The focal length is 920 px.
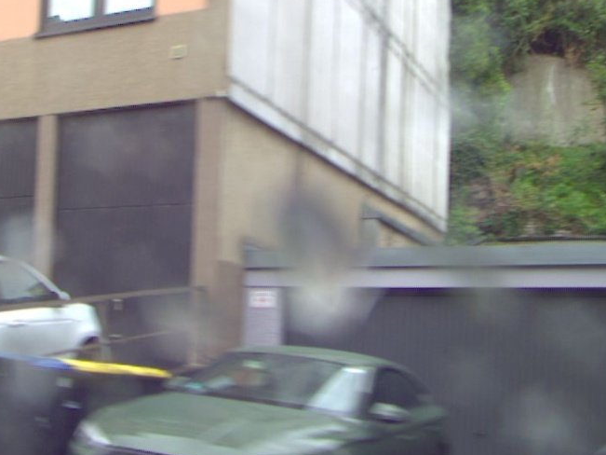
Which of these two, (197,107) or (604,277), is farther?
(197,107)

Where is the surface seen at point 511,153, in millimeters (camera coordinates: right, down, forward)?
(5933, -1981, 27234)

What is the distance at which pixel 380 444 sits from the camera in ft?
21.4

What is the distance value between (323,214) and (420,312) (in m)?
3.70

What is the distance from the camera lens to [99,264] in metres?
11.9

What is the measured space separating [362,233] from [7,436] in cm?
976

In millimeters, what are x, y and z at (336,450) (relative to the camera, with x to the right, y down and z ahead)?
(210, 1361, 5753)

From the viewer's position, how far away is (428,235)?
783 inches

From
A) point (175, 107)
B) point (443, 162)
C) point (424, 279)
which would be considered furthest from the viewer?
point (443, 162)

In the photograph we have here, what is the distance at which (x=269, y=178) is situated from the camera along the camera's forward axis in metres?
12.5

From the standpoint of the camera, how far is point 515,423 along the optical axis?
10392 mm

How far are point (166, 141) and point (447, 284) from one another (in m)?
3.90

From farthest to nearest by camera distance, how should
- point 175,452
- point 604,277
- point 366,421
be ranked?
1. point 604,277
2. point 366,421
3. point 175,452

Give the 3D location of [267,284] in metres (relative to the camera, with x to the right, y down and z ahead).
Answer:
(-0.46, 0.70, 11.67)

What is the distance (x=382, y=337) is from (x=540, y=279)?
1.95m

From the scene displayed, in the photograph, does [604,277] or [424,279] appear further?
[424,279]

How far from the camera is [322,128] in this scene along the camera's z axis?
1420cm

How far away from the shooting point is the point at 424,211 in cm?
1942

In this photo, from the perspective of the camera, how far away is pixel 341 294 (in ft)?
37.4

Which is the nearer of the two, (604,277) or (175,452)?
(175,452)

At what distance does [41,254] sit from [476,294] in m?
5.68

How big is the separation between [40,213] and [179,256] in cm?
224

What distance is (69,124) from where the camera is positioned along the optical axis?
1232 cm
